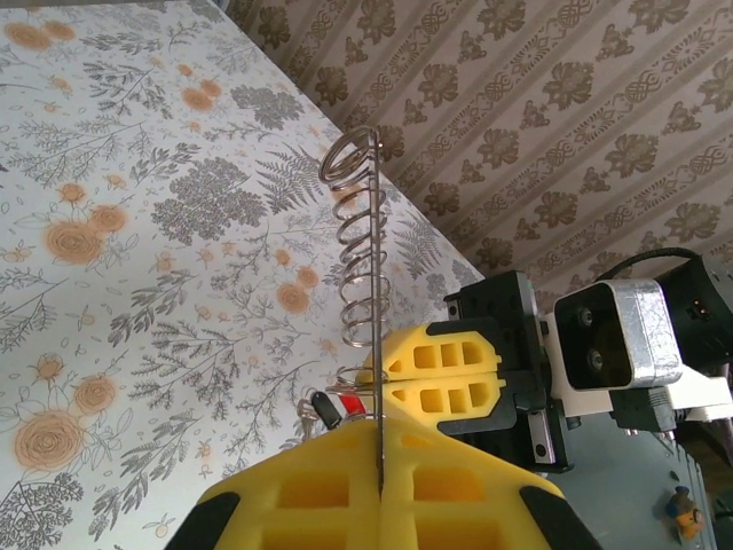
what depth is pixel (530,481) at
Reply in plain English.
Answer:
Maybe 65 mm.
If you stretched a string from pixel (189,502) straight to pixel (530,481), how long would it be? Reply in plain English.
Answer:
~360 mm
Which one is more distant from the lens: pixel (78,241) or pixel (686,468)? Reply in plain English.
Answer:
Pixel (686,468), I'd say.
